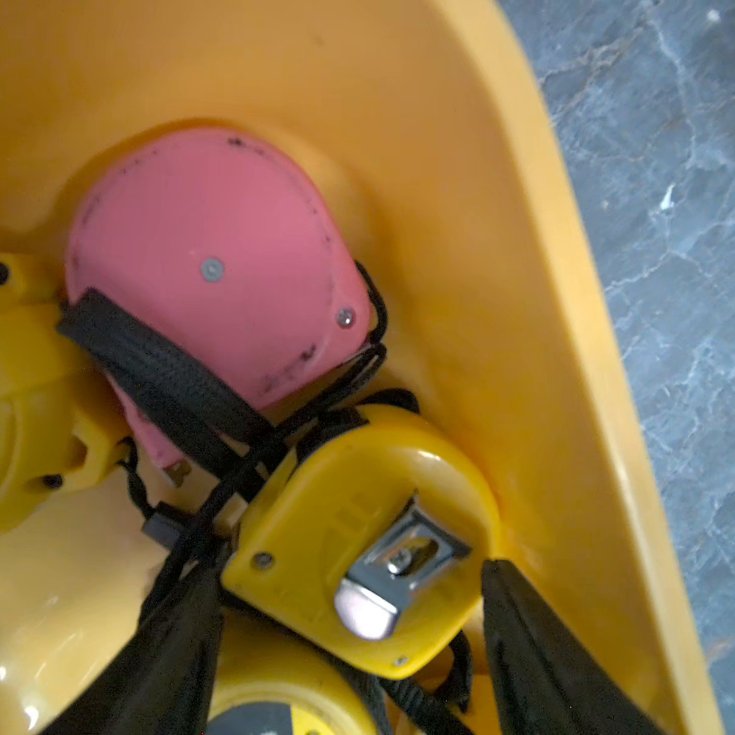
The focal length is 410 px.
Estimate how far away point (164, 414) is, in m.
0.086
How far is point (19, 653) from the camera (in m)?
0.111
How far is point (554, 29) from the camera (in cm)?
11.1
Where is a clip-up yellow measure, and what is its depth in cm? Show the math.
Pixel: (371, 522)
Edges: (310, 639), (440, 433)
Size in the image = sqrt((440 - 310)**2 + (639 - 433)**2) = 244 px
Real size ~ 5.2 cm
Depth = focal length * real size / size in the image = 410 * 5.2 / 244 = 8.7 cm
